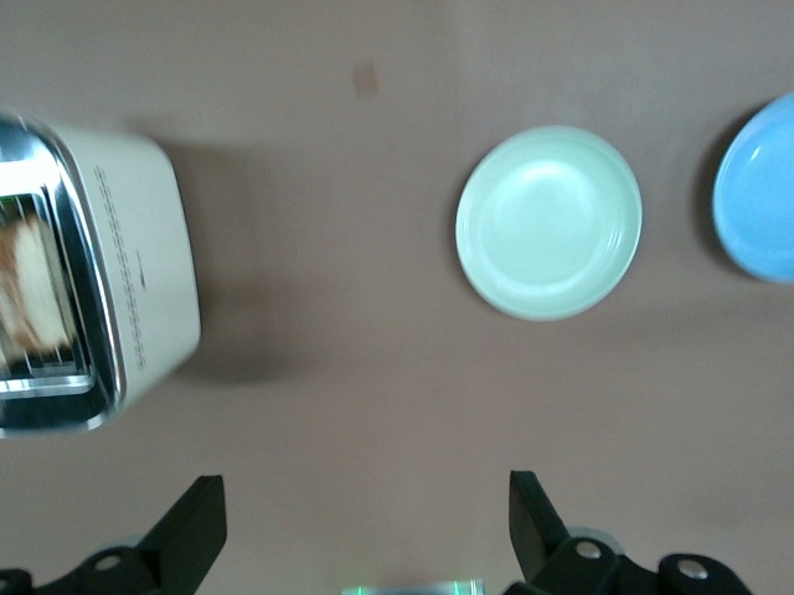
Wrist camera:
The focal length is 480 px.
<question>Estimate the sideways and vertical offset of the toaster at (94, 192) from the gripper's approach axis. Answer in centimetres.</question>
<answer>left: 22.5, up: 12.8</answer>
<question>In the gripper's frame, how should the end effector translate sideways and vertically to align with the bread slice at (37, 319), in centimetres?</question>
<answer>left: 27.3, up: 3.1</answer>
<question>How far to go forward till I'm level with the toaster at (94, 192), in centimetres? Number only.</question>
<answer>21.3</answer>
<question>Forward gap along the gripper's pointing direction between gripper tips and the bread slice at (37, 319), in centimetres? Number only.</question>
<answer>20.9</answer>
